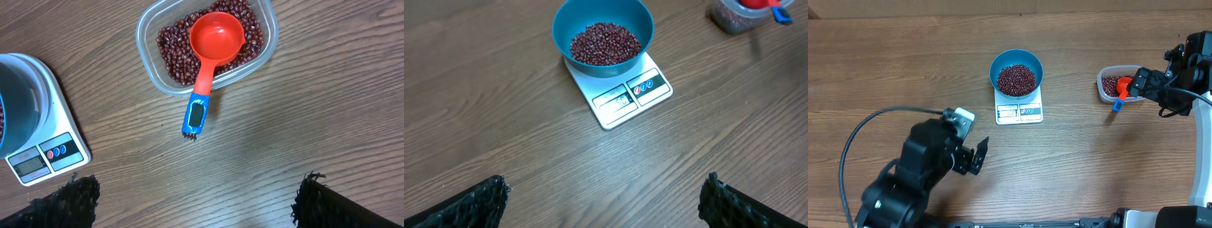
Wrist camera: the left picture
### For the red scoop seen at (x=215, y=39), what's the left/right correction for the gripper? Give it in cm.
Right: 1.9 cm.

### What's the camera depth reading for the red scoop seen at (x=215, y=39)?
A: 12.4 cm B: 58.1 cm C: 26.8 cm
C

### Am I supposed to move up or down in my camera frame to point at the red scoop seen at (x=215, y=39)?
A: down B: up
B

